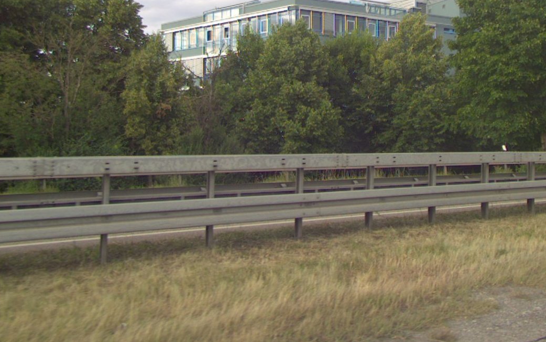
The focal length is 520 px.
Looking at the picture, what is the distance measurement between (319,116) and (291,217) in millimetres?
25912

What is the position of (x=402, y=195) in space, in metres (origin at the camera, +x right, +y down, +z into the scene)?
(1.95, 0.35, 7.88)

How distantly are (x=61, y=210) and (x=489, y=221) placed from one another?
6374mm

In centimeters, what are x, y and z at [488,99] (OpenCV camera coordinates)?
(1163, -375, 2790)

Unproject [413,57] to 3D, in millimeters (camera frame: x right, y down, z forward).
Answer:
(9875, -7682, 35968)

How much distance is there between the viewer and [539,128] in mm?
29219

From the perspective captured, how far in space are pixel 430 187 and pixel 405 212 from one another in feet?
4.22

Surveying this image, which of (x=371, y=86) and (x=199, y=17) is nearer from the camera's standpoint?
(x=371, y=86)

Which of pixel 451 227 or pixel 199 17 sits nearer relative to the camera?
pixel 451 227

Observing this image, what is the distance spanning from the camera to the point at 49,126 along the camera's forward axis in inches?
684

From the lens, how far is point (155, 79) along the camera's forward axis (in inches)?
1103

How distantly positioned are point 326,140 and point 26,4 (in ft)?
66.5

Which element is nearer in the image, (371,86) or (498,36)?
(498,36)

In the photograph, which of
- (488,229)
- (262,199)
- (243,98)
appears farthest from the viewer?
(243,98)

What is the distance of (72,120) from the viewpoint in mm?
17730

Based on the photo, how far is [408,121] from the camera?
42.9 meters

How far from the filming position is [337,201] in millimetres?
7266

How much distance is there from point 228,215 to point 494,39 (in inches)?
1017

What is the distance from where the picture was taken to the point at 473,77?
28892 mm

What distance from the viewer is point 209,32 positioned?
54.8 m

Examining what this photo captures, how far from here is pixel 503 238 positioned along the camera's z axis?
6949 mm

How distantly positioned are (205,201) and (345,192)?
2.10 meters

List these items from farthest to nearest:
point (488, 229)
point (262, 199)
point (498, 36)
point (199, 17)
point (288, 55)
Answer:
point (199, 17) > point (288, 55) > point (498, 36) > point (488, 229) > point (262, 199)
